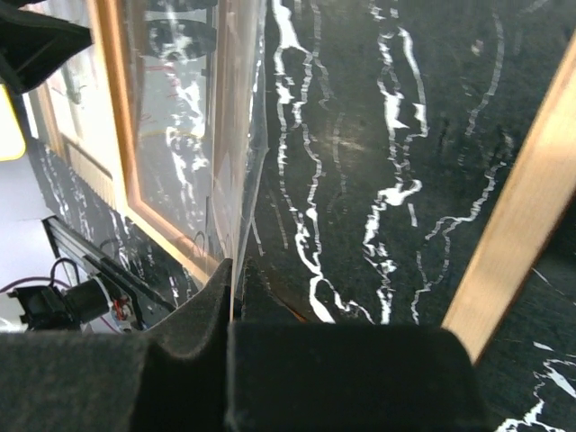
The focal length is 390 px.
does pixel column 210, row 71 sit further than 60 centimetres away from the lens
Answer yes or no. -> No
